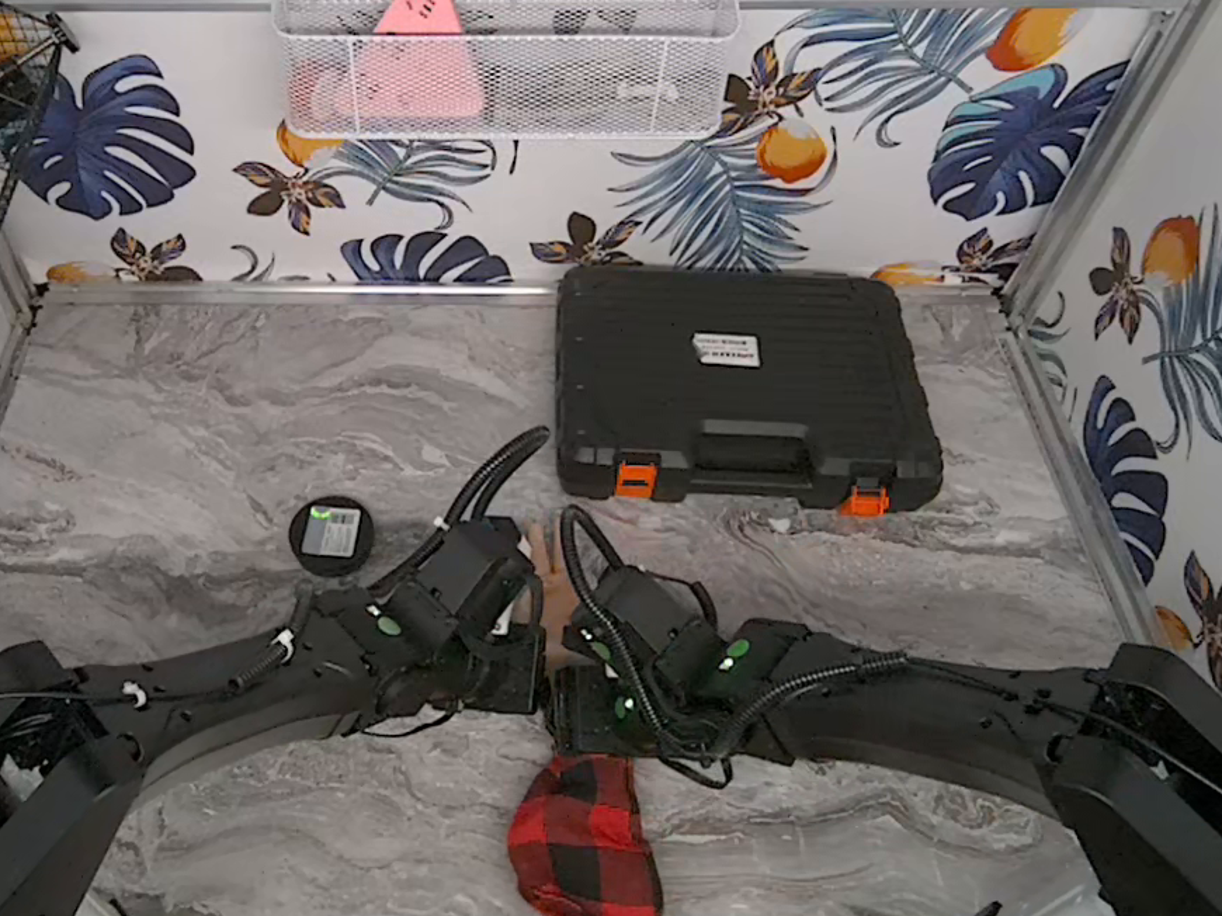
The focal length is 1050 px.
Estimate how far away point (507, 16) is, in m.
0.955
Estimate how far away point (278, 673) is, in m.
0.564
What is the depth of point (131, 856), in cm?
84.6
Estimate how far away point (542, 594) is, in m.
0.706
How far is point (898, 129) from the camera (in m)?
1.103
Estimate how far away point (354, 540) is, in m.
1.008
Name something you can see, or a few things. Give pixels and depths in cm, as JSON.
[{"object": "black plastic tool case", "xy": [778, 387], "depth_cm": 106.5}, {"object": "pink triangular object", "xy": [417, 68], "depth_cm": 88.9}]
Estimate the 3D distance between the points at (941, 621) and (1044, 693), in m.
0.499
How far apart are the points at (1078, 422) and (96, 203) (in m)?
1.133
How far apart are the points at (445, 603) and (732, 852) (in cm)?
36.6
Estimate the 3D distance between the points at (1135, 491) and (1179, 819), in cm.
72.9
